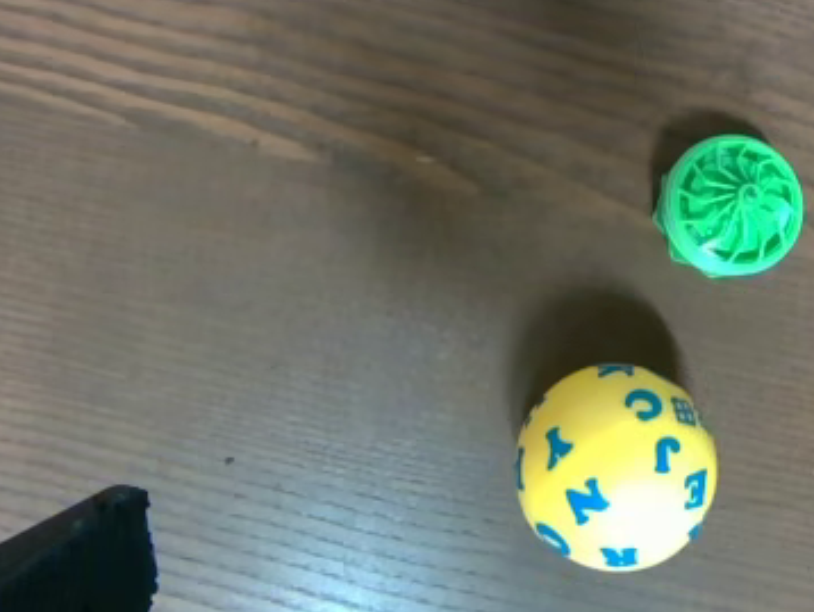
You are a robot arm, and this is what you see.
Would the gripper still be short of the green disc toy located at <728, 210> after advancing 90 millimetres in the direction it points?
yes
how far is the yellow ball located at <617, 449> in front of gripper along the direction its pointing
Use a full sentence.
Looking down the gripper's axis, the fingertips are behind the yellow ball located at <617, 449> by 10.2 centimetres.
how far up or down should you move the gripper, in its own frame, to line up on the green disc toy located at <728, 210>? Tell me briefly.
Move the gripper 2.6 centimetres down.
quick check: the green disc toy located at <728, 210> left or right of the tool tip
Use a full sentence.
In the photo, the green disc toy located at <728, 210> is found to the right of the gripper.
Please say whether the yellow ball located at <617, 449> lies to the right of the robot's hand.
yes
